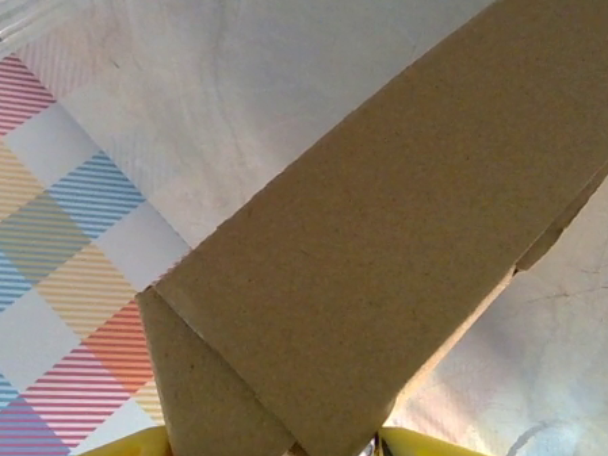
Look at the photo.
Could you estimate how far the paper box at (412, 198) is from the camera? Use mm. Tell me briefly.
Maybe 98 millimeters.
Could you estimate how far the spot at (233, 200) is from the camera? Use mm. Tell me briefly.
Maybe 425 millimeters.
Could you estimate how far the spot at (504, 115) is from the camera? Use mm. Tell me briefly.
Maybe 109 millimeters.
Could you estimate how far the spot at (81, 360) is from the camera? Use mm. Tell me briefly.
Maybe 602 millimeters.
